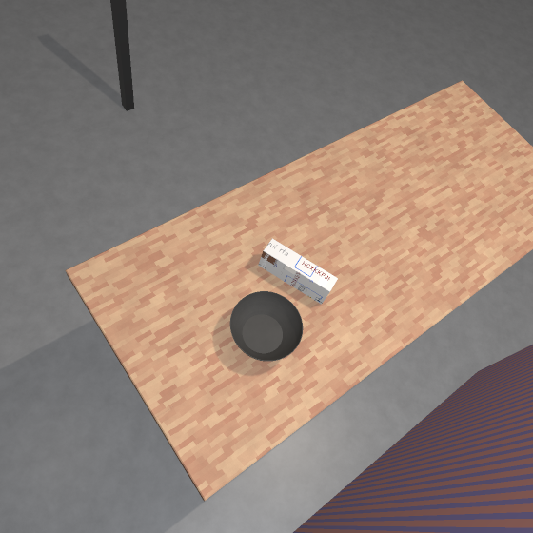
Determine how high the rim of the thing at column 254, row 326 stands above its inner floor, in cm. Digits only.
4.8

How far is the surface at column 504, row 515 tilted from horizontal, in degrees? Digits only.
90

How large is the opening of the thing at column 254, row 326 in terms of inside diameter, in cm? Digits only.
13.9

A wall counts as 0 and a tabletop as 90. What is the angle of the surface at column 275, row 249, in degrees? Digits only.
90

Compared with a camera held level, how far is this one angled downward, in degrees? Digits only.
61

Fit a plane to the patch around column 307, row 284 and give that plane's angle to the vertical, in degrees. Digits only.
1

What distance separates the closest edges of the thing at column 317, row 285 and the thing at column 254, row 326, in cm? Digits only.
5.9

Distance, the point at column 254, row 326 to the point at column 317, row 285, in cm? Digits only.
15.1

